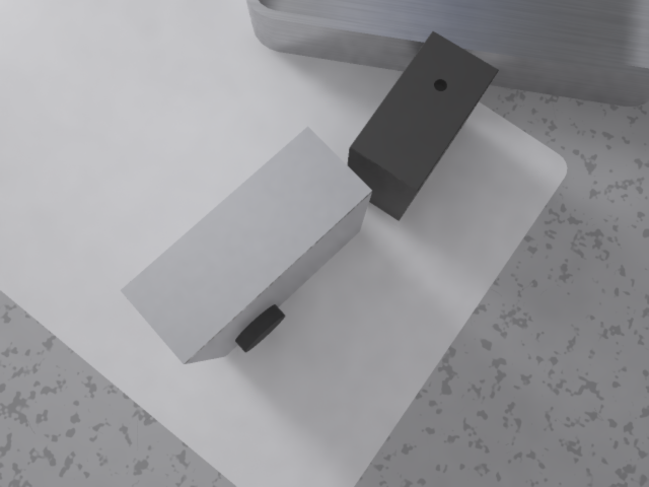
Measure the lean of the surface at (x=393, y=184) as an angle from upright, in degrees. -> 0 degrees.
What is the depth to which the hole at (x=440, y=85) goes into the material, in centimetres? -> 0.5 centimetres.
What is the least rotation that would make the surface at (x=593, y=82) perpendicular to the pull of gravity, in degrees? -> 90 degrees.
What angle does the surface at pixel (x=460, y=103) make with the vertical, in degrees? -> 90 degrees.
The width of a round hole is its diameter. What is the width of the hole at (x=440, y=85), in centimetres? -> 0.7 centimetres.
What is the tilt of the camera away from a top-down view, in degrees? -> 11 degrees.
